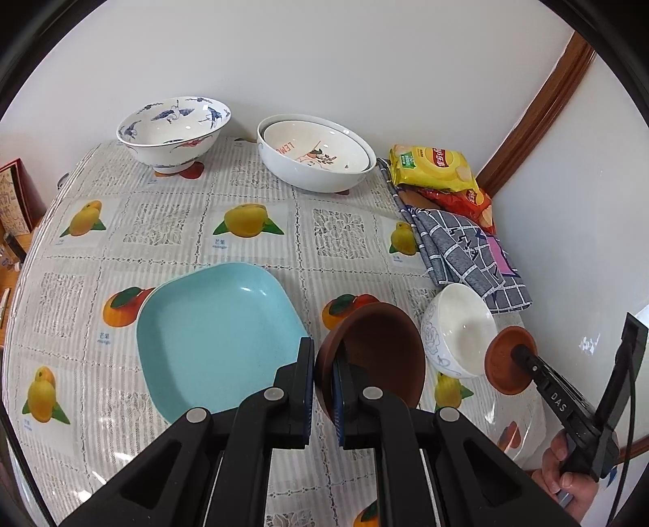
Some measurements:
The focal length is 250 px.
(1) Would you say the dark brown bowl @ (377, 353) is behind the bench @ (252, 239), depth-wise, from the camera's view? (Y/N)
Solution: N
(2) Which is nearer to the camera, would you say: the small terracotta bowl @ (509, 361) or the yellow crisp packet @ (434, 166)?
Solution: The small terracotta bowl
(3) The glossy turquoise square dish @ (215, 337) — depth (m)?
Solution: Approximately 0.216 meters
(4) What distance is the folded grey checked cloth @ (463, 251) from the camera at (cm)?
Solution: Approximately 32.7 centimeters
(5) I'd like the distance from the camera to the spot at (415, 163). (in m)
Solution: Approximately 0.415 meters
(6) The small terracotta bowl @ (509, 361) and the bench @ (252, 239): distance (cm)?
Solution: Approximately 32.9 centimeters
